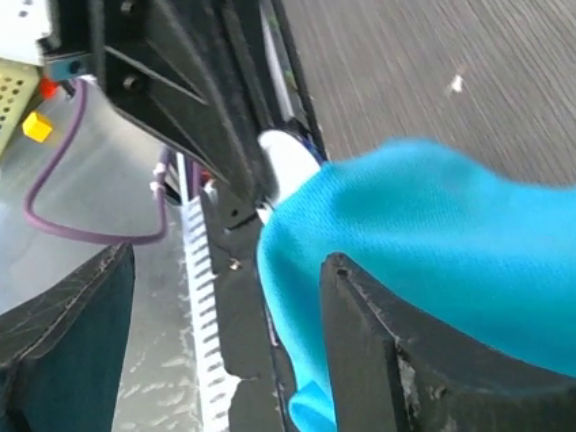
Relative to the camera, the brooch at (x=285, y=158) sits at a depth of 7.0 in.
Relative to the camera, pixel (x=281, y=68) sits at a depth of 19.5 in.
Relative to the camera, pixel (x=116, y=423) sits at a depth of 18.1 in.
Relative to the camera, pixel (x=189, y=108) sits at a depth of 7.9 in.
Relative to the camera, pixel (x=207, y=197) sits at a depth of 19.2 in.
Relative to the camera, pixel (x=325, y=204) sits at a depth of 6.5 in.
